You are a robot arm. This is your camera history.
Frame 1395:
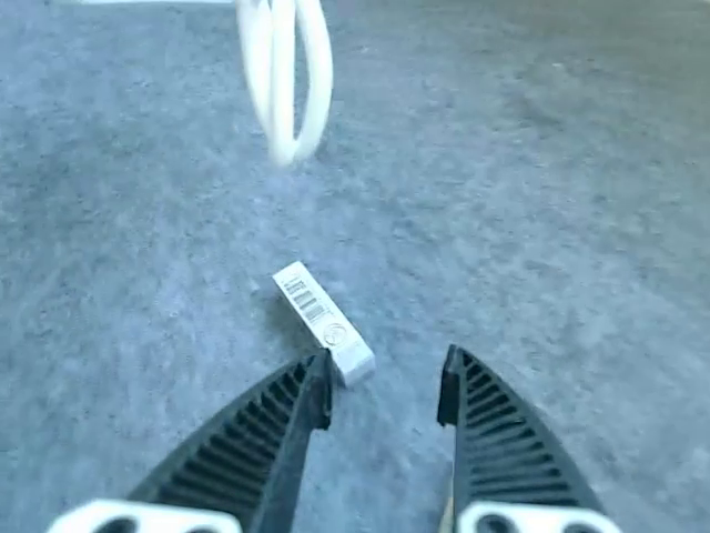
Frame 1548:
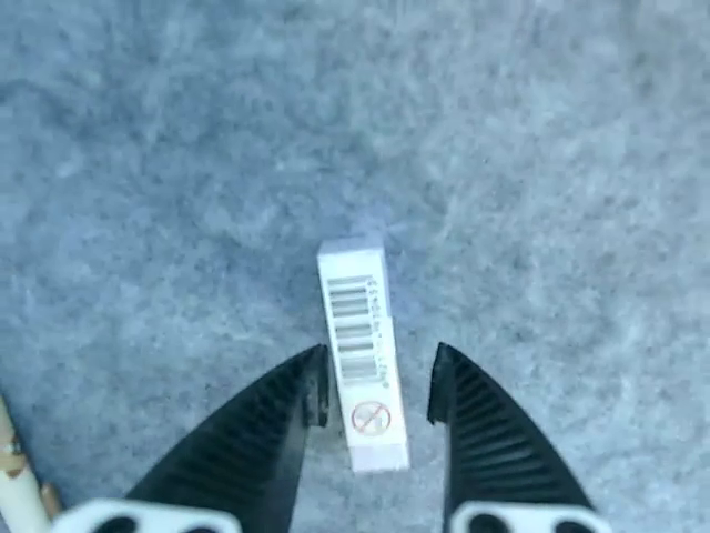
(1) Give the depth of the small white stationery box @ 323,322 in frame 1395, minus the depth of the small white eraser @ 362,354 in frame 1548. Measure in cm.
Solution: 9.0 cm
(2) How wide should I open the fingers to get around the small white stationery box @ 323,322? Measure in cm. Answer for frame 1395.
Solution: 1.5 cm
